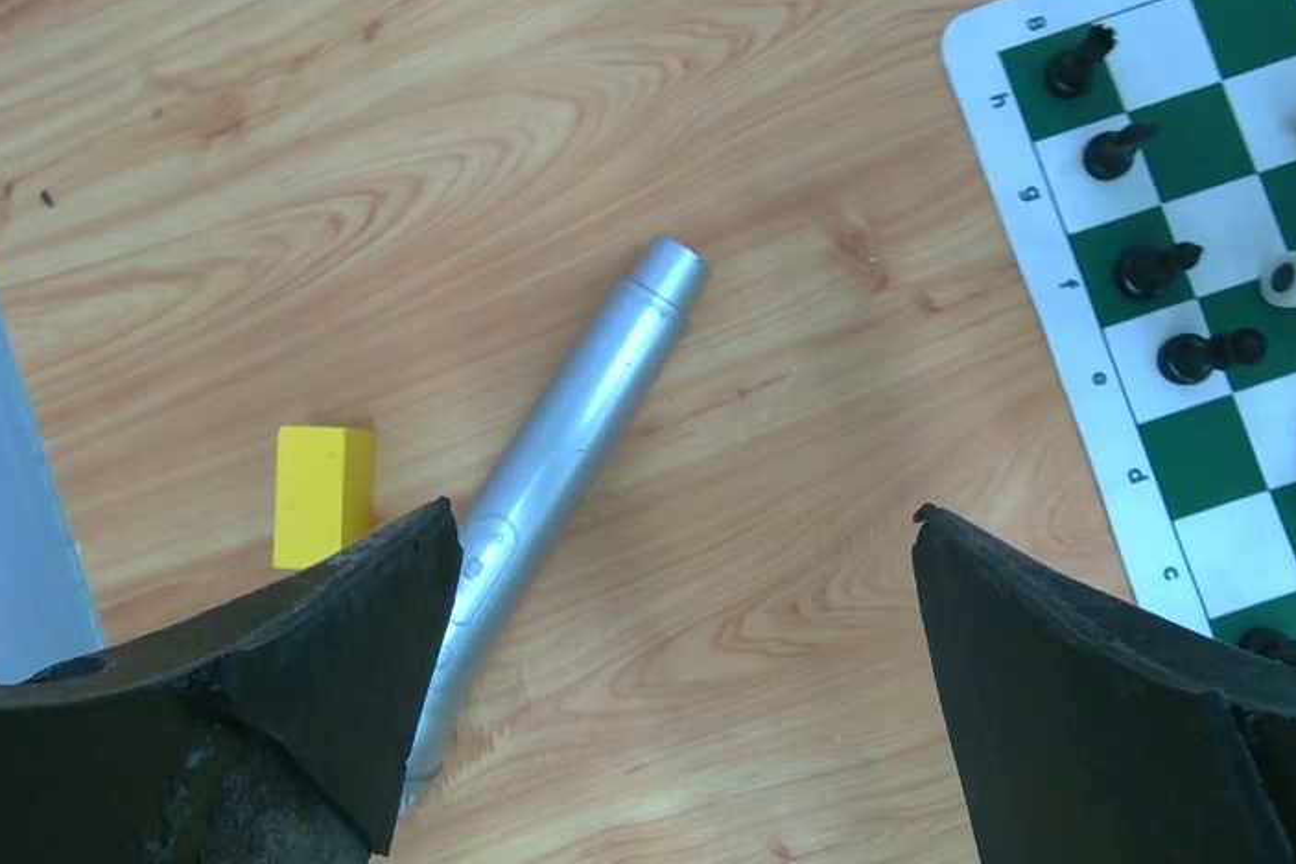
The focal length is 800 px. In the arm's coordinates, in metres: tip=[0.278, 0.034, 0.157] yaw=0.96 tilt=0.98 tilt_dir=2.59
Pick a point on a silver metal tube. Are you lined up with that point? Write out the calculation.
Silver metal tube: pixel (555, 457)
Where the gripper would land if lowered straight down: (719, 511)
Offset right in the picture ~ -0.054 m
Offset up in the picture ~ 0.017 m
Picture right, in the arm's axes = (cos(yaw), sin(yaw)) = (cos(0.96), sin(0.96)) = (0.574, 0.819)
Picture up, in the arm's axes = (-sin(yaw), cos(yaw)) = (-0.819, 0.574)
Move = offset right * picture right + offset up * picture up = -0.054 * (0.574, 0.819) + 0.017 * (-0.819, 0.574) = (-0.045, -0.034) m
New position = tip + move = (0.278, 0.034) + (-0.045, -0.034) = (0.233, 0.000) m
Length of the move = sqrt((-0.045)**2 + (-0.034)**2) = 0.056 m
Lined up (within 0.02 m)? 0.056 >= 0.02, so no
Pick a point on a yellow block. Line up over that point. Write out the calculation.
Yellow block: pixel (323, 454)
Where the gripper would land if lowered straight down: (719, 511)
Offset right in the picture ~ -0.137 m
Offset up in the picture ~ 0.018 m
Picture right, in the arm's axes = (cos(yaw), sin(yaw)) = (cos(0.96), sin(0.96)) = (0.574, 0.819)
Picture up, in the arm's axes = (-sin(yaw), cos(yaw)) = (-0.819, 0.574)
Move = offset right * picture right + offset up * picture up = -0.137 * (0.574, 0.819) + 0.018 * (-0.819, 0.574) = (-0.093, -0.102) m
New position = tip + move = (0.278, 0.034) + (-0.093, -0.102) = (0.185, -0.068) m
Length of the move = sqrt((-0.093)**2 + (-0.102)**2) = 0.138 m
Already lined up (within 0.02 m)? 0.138 >= 0.02, so no
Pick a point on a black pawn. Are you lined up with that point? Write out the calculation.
Black pawn: pixel (1110, 150)
Where the gripper would land if lowered straight down: (719, 511)
Offset right in the picture ~ 0.137 m
Offset up in the picture ~ 0.127 m
Picture right, in the arm's axes = (cos(yaw), sin(yaw)) = (cos(0.96), sin(0.96)) = (0.574, 0.819)
Picture up, in the arm's axes = (-sin(yaw), cos(yaw)) = (-0.819, 0.574)
Move = offset right * picture right + offset up * picture up = 0.137 * (0.574, 0.819) + 0.127 * (-0.819, 0.574) = (-0.025, 0.185) m
New position = tip + move = (0.278, 0.034) + (-0.025, 0.185) = (0.253, 0.219) m
Length of the move = sqrt((-0.025)**2 + 0.185**2) = 0.187 m
Lined up (within 0.02 m)? 0.187 >= 0.02, so no
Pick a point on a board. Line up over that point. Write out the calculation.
Board: pixel (1239, 564)
Where the gripper would land if lowered straight down: (719, 511)
Offset right in the picture ~ 0.187 m
Offset up in the picture ~ -0.017 m
Picture right, in the arm's axes = (cos(yaw), sin(yaw)) = (cos(0.96), sin(0.96)) = (0.574, 0.819)
Picture up, in the arm's axes = (-sin(yaw), cos(yaw)) = (-0.819, 0.574)
Move = offset right * picture right + offset up * picture up = 0.187 * (0.574, 0.819) + (-0.017) * (-0.819, 0.574) = (0.121, 0.143) m
New position = tip + move = (0.278, 0.034) + (0.121, 0.143) = (0.399, 0.177) m
Length of the move = sqrt(0.121**2 + 0.143**2) = 0.187 m
Already lined up (within 0.02 m)? 0.187 >= 0.02, so no
